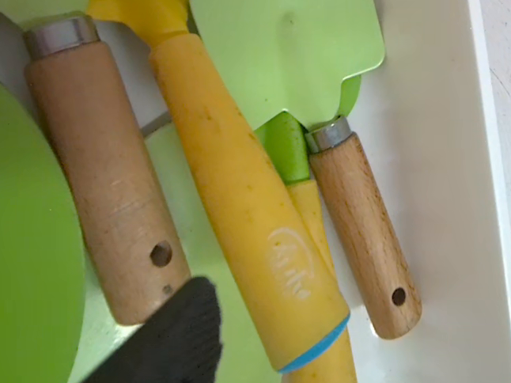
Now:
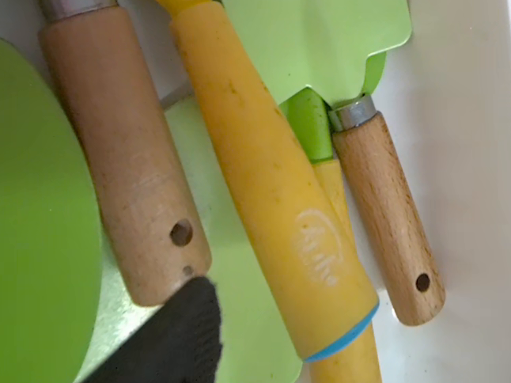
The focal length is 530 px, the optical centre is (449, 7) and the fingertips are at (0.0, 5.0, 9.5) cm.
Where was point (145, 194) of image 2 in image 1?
[125, 218]
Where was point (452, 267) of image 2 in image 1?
[428, 281]
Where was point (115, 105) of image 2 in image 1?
[97, 135]
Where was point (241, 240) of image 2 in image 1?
[218, 259]
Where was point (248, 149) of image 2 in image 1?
[223, 173]
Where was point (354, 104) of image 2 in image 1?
[330, 126]
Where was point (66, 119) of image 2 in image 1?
[50, 149]
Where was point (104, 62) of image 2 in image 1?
[85, 95]
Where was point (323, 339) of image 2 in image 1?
[294, 351]
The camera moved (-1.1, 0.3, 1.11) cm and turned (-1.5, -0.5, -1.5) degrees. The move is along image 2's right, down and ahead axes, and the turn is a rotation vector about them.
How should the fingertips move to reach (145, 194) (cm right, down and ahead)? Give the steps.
Same point in image 1: (125, 218)
Lens distortion: small
Corrected for the turn = (125, 218) rotated by (1.5, 0.5, 1.5) degrees = (129, 193)
Shift in x = 129 − 145 = -16 px
Pixels from centre = 129 − 449 = -320 px
Depth = (focal length × move right − pixels from centre × move ahead) ÷ shift = (530 × (-1.1) − (-320) × 1.11) ÷ (-16) = (-583 − (-355.2)) ÷ (-16) = -227.8 ÷ (-16) = 14.2 cm
Right of the camera ≈ -8.2 cm
Down from the camera ≈ 4.7 cm
Offset = (right, down, depth) − fingertips = (-8.2, 4.7, 14.2) − (0.0, 5.0, 9.5) = (-8.2, -0.3, 4.7) cm
Between the fingers? no
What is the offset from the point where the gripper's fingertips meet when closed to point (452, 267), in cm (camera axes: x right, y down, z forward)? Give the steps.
Same point in image 1: (428, 281)
Lens distortion: small
Corrected for the turn = (428, 281) rotated by (1.5, 0.5, 1.5) degrees = (426, 263)
Shift in x = 426 − 452 = -26 px
Pixels from centre = 426 − 449 = -23 px
Depth = (focal length × move right − pixels from centre × move ahead) ÷ shift = (530 × (-1.1) − (-23) × 1.11) ÷ (-26) = (-583 − (-25.53)) ÷ (-26) = -557.47 ÷ (-26) = 21.4 cm
Right of the camera ≈ 0.1 cm
Down from the camera ≈ 9.9 cm
Offset = (right, down, depth) − fingertips = (0.1, 9.9, 21.4) − (0.0, 5.0, 9.5) = (0.1, 4.9, 11.9) cm
Between the fingers? no
